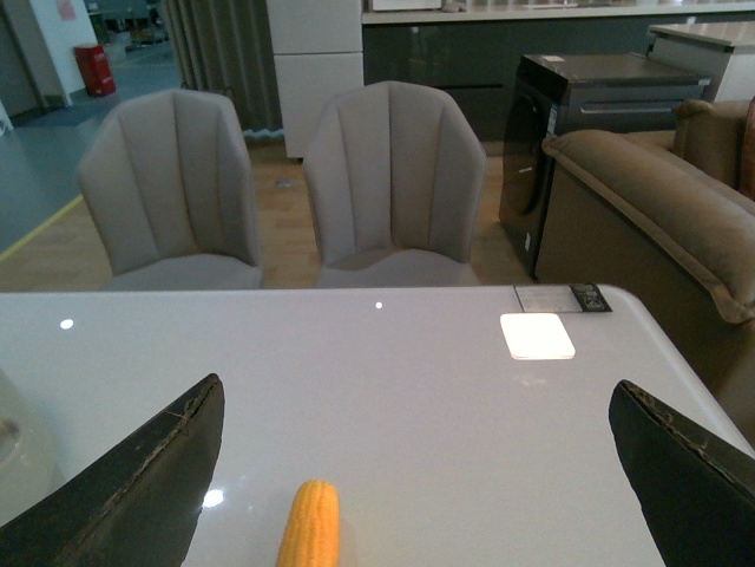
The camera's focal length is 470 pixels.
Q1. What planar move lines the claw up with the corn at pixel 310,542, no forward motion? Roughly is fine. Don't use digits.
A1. Left: sixty millimetres, down: two hundred seventy-nine millimetres

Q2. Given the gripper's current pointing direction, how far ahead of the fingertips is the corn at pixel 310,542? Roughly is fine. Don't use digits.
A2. One hundred thirty-seven millimetres

